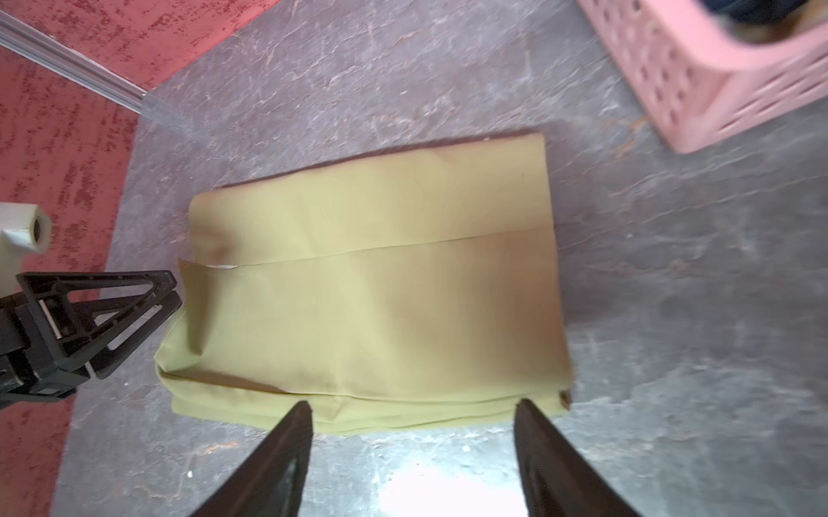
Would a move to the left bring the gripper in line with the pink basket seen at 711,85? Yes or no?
no

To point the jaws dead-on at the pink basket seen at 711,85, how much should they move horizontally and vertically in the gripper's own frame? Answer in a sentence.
The alignment correction needed for the pink basket seen at 711,85 in gripper coordinates is 0.118 meters to the right and 0.092 meters up.

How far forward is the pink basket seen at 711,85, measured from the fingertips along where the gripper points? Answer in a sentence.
The fingertips would draw level with the pink basket seen at 711,85 after a forward move of 0.068 meters.

